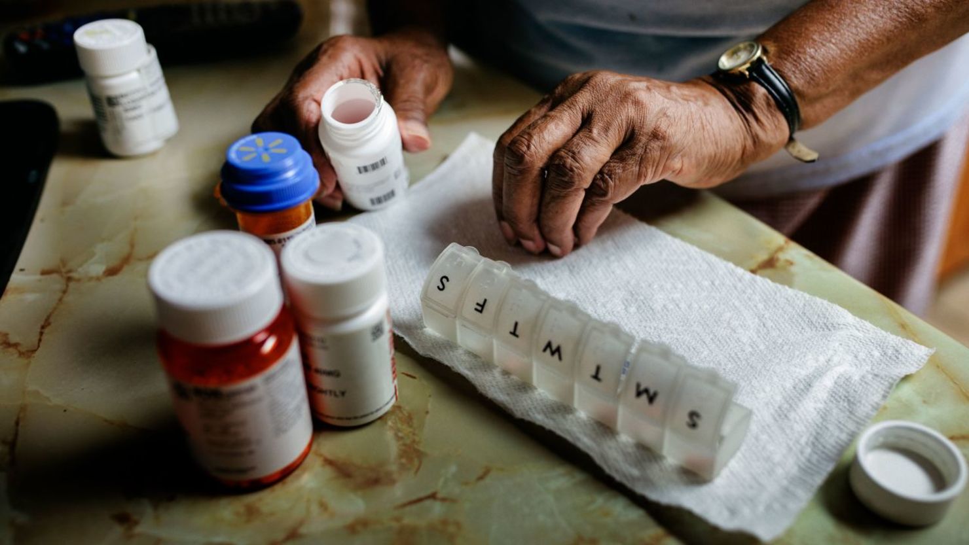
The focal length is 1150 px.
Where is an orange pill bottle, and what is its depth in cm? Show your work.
Pixel: (232, 358)
Edge pixels: (201, 234), (262, 486)
Apparent size = √((262 − 201)² + (486 − 234)²) = 259 px
True size ≈ 8.7 cm
Depth = focal length × true size ÷ apparent size = 1150 × 8.7 ÷ 259 = 38.6 cm
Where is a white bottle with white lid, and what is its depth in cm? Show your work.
Pixel: (342, 321)
Edge pixels: (327, 225), (357, 424)
Apparent size = √((357 − 327)² + (424 − 225)²) = 201 px
True size ≈ 7.1 cm
Depth = focal length × true size ÷ apparent size = 1150 × 7.1 ÷ 201 = 40.6 cm
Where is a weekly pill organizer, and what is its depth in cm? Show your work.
Pixel: (583, 362)
Edge pixels: (426, 278), (740, 443)
Apparent size = √((740 − 426)² + (443 − 278)²) = 355 px
True size ≈ 13.6 cm
Depth = focal length × true size ÷ apparent size = 1150 × 13.6 ÷ 355 = 44.1 cm
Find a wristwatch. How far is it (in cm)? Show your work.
Pixel: (770, 82)
Edge pixels: (736, 46), (817, 159)
Apparent size = √((817 − 736)² + (159 − 46)²) = 139 px
True size ≈ 6.5 cm
Depth = focal length × true size ÷ apparent size = 1150 × 6.5 ÷ 139 = 53.8 cm
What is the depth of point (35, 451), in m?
0.441
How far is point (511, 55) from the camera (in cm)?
69.6
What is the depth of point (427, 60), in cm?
63.8
